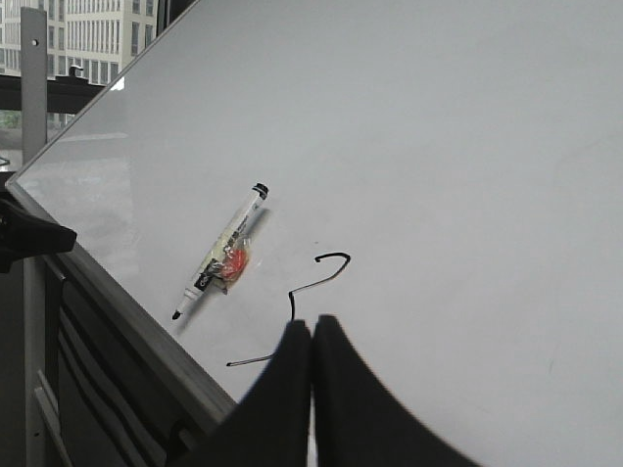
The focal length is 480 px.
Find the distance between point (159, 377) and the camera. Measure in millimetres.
I'd estimate 424 millimetres.
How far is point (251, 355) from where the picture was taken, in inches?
Approximately 14.2 inches.
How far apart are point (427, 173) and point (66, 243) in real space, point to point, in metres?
That's roughly 0.349 metres.
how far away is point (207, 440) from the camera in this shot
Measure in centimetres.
The camera is 6.7 centimetres from point (207, 440).
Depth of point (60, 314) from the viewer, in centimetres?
The depth is 71.3 centimetres.
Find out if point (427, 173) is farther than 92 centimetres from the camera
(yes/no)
no
